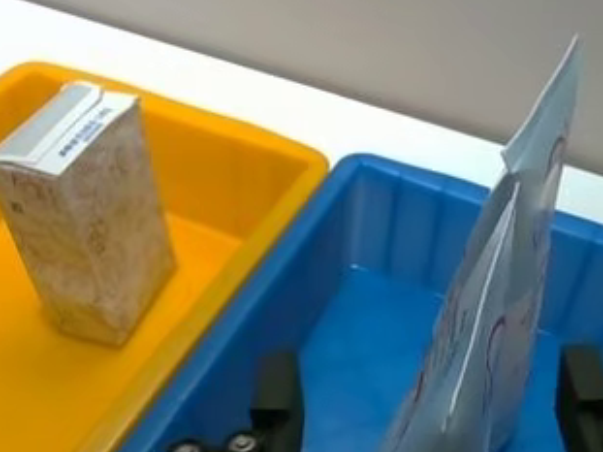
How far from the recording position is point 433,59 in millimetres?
511

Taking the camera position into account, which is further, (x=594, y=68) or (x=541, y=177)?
(x=594, y=68)

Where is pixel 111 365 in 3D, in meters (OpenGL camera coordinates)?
(-0.086, -0.064, -0.357)

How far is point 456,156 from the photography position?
19.74 inches

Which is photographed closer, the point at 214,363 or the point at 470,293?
the point at 470,293

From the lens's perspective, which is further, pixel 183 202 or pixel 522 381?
pixel 183 202

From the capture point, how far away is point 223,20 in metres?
0.564

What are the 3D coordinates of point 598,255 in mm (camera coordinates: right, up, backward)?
(137, -13, -338)

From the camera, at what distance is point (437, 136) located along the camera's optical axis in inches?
20.37

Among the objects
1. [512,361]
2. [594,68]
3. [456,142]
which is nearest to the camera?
[512,361]

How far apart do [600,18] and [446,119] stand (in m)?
0.126

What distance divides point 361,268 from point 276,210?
0.085 meters

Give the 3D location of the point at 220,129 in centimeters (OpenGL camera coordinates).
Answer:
(-3.8, 4.7, -38.7)

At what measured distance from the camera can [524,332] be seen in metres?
0.264

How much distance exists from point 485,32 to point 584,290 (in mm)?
202

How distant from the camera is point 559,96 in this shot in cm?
23.1

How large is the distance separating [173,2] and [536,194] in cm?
41.5

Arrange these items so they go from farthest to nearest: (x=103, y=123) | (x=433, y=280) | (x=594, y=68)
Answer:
(x=594, y=68) > (x=433, y=280) > (x=103, y=123)

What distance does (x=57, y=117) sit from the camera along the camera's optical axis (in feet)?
1.057

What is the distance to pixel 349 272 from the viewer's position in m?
0.408

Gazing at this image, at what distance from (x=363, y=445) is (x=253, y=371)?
0.200 ft

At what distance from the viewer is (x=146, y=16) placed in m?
0.592

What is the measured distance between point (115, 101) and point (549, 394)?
236mm
